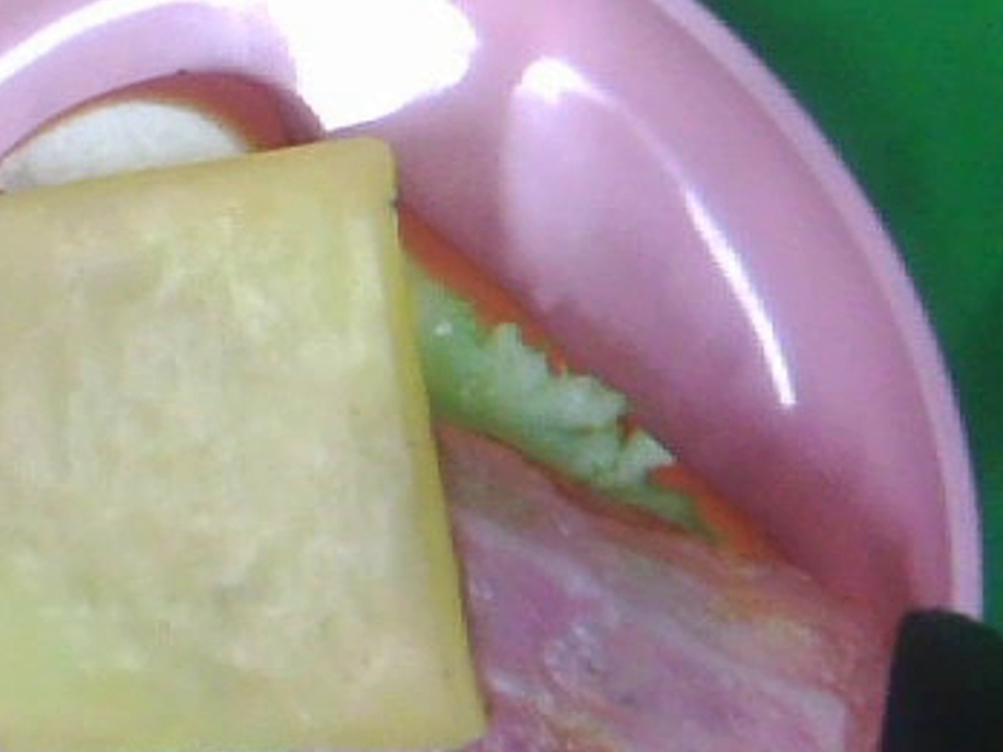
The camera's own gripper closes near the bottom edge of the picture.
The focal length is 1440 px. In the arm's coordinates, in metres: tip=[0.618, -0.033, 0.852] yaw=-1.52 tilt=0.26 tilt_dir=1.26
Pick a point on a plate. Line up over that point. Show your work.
Plate: pixel (583, 125)
Where the gripper would land: (531, 448)
Error right in the image ≈ 0.002 m
Error up in the image ≈ 0.040 m
Image right, in the arm's axes = (cos(yaw), sin(yaw)) = (cos(-1.52), sin(-1.52)) = (0.051, -0.999)
Image up, in the arm's axes = (-sin(yaw), cos(yaw)) = (0.999, 0.051)
Move = error right * image right + error up * image up = 0.002 * (0.051, -0.999) + 0.040 * (0.999, 0.051) = (0.040, 0.000) m
Goal = tip + move = (0.618, -0.033) + (0.040, 0.000) = (0.658, -0.033) m
Length of the move = sqrt(0.040^2 + 0.000^2) = 0.040 m
Lined up before moving (within 0.02 m)? 0.040 >= 0.02, so no
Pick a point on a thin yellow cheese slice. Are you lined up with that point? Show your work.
Thin yellow cheese slice: pixel (154, 387)
Where the gripper would land: (531, 448)
Error right in the image ≈ -0.051 m
Error up in the image ≈ 0.007 m
Image right, in the arm's axes = (cos(yaw), sin(yaw)) = (cos(-1.52), sin(-1.52)) = (0.051, -0.999)
Image up, in the arm's axes = (-sin(yaw), cos(yaw)) = (0.999, 0.051)
Move = error right * image right + error up * image up = -0.051 * (0.051, -0.999) + 0.007 * (0.999, 0.051) = (0.004, 0.051) m
Goal = tip + move = (0.618, -0.033) + (0.004, 0.051) = (0.622, 0.018) m
Length of the move = sqrt(0.004^2 + 0.051^2) = 0.051 m
Lined up (within 0.02 m)? 0.051 >= 0.02, so no
